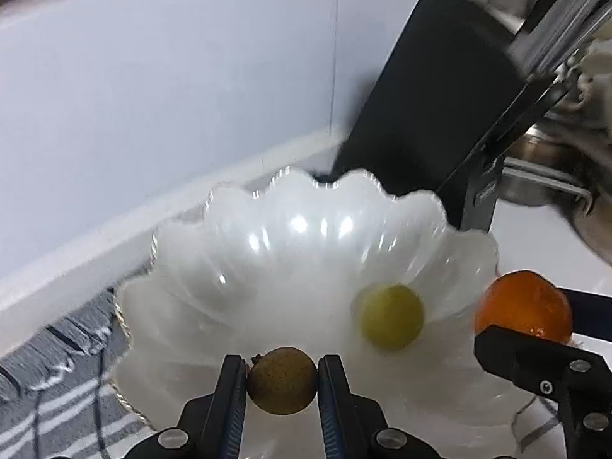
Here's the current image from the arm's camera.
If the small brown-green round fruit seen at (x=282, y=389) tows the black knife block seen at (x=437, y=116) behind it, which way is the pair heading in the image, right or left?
left

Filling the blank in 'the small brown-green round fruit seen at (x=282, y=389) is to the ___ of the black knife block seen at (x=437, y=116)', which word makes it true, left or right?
left

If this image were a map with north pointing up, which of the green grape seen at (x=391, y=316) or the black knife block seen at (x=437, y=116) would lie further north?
the black knife block

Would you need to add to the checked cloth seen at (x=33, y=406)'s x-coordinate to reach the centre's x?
yes

